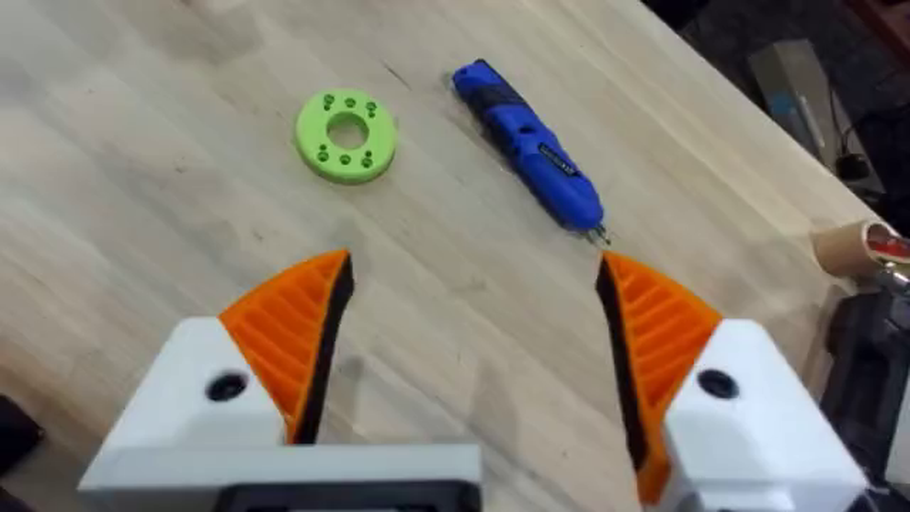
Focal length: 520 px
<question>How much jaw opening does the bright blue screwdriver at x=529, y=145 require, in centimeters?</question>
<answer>5.2cm</answer>
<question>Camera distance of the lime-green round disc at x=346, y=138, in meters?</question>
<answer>0.486m</answer>
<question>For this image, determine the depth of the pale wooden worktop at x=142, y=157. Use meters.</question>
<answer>0.437m</answer>
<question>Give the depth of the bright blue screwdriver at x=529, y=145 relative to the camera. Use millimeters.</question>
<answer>497mm</answer>
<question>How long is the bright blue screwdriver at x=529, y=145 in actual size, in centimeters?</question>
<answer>22.3cm</answer>
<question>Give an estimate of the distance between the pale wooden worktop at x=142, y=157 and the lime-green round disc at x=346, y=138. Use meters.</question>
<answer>0.170m</answer>
